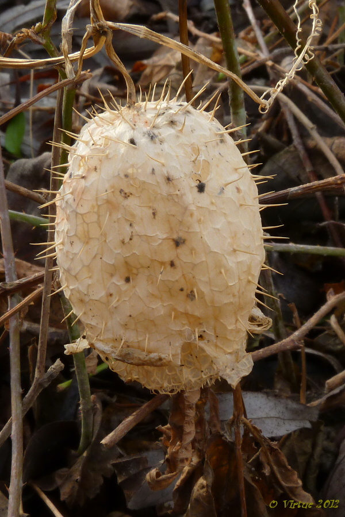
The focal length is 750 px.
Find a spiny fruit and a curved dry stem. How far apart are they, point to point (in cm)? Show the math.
Spiny fruit: pixel (161, 243), depth ≈ 11.1 cm
Curved dry stem: pixel (186, 51), depth ≈ 11.2 cm
Gap across the image ≈ 2.9 cm
Depth gap = 11.2 − 11.1 = 0.1 cm
Total distance = √(gap across the image² + depth gap²) = √(2.9² + 0.1²) = 2.9 cm
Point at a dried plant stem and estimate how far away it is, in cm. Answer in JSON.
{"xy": [49, 259], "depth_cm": 13.2}
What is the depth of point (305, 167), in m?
0.182
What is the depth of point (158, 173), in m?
0.112
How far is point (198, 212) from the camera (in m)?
0.112
